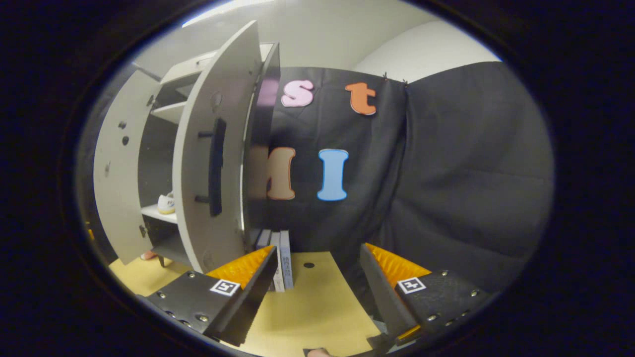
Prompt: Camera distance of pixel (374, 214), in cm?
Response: 95.6

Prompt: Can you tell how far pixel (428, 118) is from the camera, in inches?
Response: 27.4

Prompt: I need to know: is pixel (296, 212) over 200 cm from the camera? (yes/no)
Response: No

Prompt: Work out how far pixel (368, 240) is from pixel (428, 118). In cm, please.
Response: 97.4

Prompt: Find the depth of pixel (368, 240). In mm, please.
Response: 987

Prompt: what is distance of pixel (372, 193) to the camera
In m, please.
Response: 0.896

